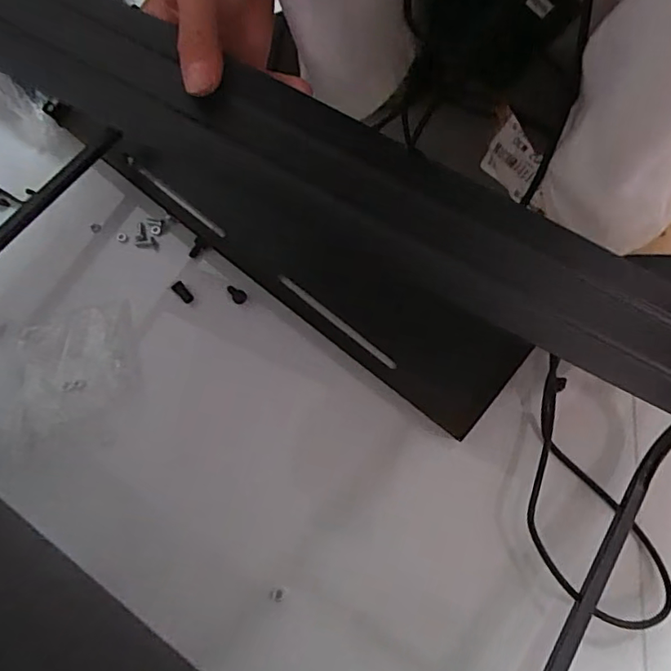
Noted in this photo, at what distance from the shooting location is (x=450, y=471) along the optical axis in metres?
0.408

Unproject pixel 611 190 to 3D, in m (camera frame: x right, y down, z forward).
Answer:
(0.142, -0.073, 0.264)

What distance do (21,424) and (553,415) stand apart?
404mm

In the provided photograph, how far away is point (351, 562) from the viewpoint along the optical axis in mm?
398

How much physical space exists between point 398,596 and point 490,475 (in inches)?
4.36

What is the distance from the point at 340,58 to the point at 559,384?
28.3 centimetres

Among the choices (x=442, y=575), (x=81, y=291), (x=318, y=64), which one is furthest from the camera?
(x=81, y=291)

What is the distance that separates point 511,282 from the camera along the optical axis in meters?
0.271

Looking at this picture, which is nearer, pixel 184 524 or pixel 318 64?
pixel 318 64

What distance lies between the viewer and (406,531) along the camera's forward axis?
1.318 feet

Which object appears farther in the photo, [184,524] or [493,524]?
[184,524]

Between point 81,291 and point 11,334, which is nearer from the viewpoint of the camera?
point 11,334

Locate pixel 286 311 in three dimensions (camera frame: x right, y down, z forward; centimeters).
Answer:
(-3.9, -2.0, 45.7)

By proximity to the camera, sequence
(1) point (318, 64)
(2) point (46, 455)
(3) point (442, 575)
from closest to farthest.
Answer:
(1) point (318, 64) < (3) point (442, 575) < (2) point (46, 455)

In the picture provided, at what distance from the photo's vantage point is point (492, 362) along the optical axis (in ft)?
1.354

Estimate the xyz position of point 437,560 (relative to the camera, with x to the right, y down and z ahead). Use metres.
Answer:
(0.077, 0.167, 0.395)

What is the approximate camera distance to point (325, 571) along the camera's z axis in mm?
396

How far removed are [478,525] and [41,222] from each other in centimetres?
42.9

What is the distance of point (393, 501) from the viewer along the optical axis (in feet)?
1.339

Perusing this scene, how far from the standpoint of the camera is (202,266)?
0.473 meters

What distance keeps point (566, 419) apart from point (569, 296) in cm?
16.9

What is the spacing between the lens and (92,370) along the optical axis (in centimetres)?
43.9

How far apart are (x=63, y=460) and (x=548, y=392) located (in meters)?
0.380
